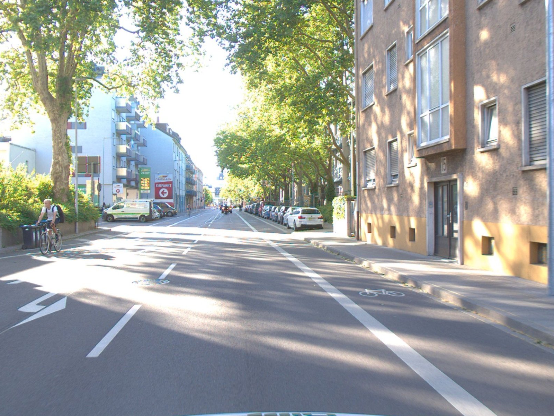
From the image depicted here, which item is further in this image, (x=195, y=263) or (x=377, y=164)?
(x=377, y=164)

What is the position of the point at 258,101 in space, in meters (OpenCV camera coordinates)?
(-1.59, -8.73, 48.01)

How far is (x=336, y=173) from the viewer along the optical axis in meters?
67.4

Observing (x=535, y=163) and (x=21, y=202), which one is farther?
(x=21, y=202)

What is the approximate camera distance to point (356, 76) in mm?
23070

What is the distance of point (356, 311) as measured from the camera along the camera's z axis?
26.0 feet

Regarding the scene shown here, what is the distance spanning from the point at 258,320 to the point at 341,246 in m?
11.7

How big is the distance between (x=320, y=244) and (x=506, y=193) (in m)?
10.9

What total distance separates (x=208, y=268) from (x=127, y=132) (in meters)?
64.3

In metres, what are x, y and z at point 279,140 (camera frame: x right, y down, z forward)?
(0.24, -5.94, 51.73)

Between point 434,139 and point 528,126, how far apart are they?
383cm

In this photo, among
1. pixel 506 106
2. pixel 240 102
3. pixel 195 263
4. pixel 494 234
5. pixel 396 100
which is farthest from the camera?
pixel 240 102

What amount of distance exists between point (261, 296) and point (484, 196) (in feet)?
18.9

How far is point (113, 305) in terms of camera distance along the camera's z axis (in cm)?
845

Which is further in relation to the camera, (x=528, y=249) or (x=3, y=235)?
(x=3, y=235)

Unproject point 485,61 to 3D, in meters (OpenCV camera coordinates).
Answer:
(4.45, -2.97, 12.07)

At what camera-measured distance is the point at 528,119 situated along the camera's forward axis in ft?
34.6

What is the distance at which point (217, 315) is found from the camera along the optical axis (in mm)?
7624

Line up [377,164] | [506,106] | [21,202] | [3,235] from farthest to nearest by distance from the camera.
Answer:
[21,202] → [3,235] → [377,164] → [506,106]

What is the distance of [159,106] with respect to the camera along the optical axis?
43.8 m

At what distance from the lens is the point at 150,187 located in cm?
7712

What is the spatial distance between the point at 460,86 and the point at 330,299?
659 centimetres

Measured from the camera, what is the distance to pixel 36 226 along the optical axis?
2288 cm
